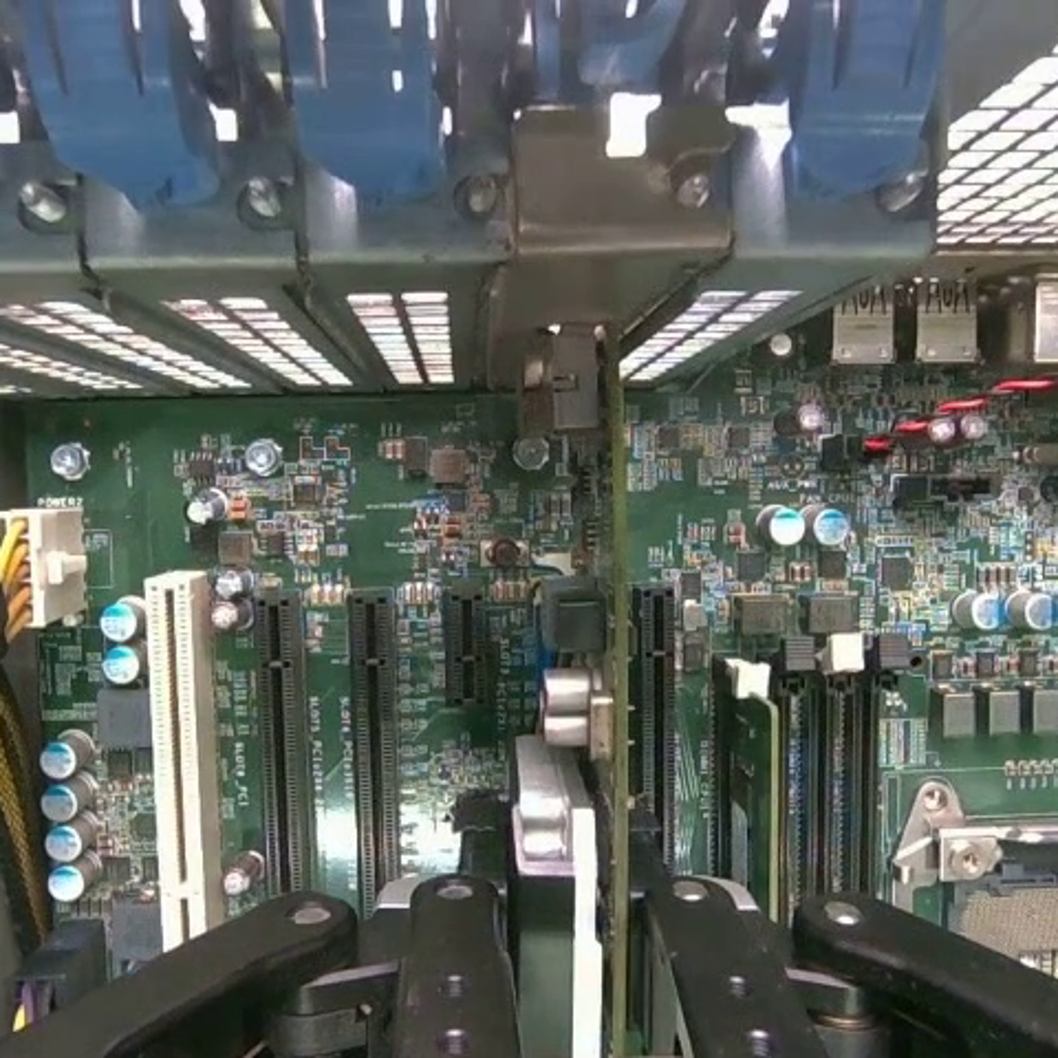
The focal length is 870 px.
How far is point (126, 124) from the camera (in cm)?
6.9
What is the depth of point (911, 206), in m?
0.084
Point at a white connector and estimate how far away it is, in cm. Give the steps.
Pixel: (54, 538)
Endpoints: (29, 509), (35, 628)
Apparent size = sqrt((35 - 29)**2 + (628 - 509)**2) = 119 px
True size ~ 2.3 cm
Depth = focal length * true size / apparent size = 870 * 2.3 / 119 = 16.8 cm
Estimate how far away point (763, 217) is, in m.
0.084
